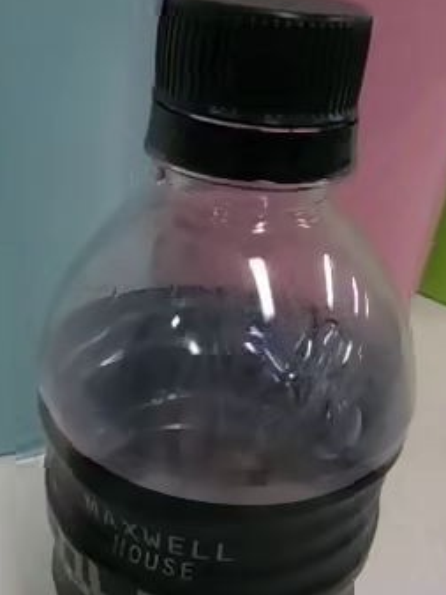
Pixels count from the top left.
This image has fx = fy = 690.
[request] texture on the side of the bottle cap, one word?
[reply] Ridged
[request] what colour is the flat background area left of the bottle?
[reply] It's light blue.
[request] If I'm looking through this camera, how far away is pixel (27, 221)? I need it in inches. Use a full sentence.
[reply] By my estimate, pixel (27, 221) is 9.2 inches from the camera.
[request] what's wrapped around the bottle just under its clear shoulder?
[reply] A dark label with MAXWELL HOUSE printed on it is around the bottle there.
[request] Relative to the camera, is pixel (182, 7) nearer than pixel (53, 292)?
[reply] Yes.
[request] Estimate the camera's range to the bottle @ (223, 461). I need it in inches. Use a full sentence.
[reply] The distance between the lens and the bottle @ (223, 461) is 4.0 inches.
